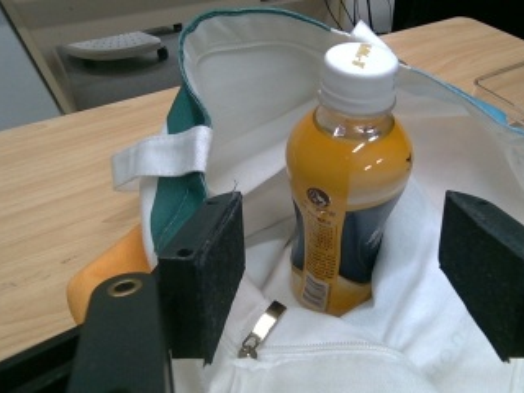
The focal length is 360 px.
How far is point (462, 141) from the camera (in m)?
0.227
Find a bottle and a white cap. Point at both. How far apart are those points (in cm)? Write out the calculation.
Bottle: pixel (347, 154), depth ≈ 14.7 cm
White cap: pixel (361, 64), depth ≈ 13.0 cm
Gap in the image plane ≈ 3.1 cm
Depth gap = 14.7 - 13.0 = 1.7 cm
Straight-line distance = √(gap in the image plane² + depth gap²) = √(3.1² + 1.7²) = 3.5 cm
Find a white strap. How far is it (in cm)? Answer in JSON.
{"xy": [167, 156], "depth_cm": 18.8}
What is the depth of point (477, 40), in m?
0.564
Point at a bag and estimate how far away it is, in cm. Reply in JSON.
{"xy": [325, 347], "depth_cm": 16.9}
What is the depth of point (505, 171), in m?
0.229
